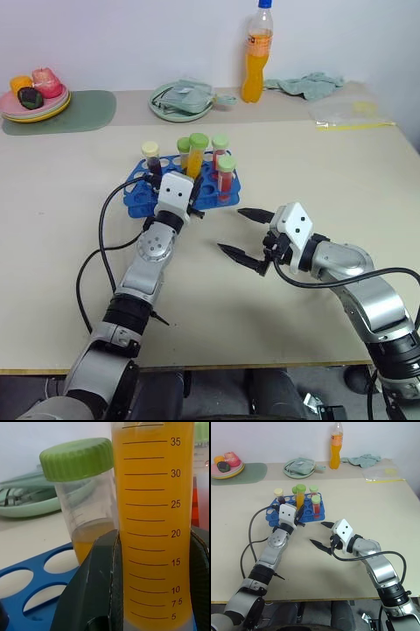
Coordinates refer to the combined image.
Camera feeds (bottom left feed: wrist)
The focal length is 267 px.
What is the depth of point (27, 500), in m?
0.41
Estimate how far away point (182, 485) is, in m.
0.08
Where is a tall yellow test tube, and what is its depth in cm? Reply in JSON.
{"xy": [155, 486], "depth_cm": 7.8}
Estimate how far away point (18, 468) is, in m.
0.51
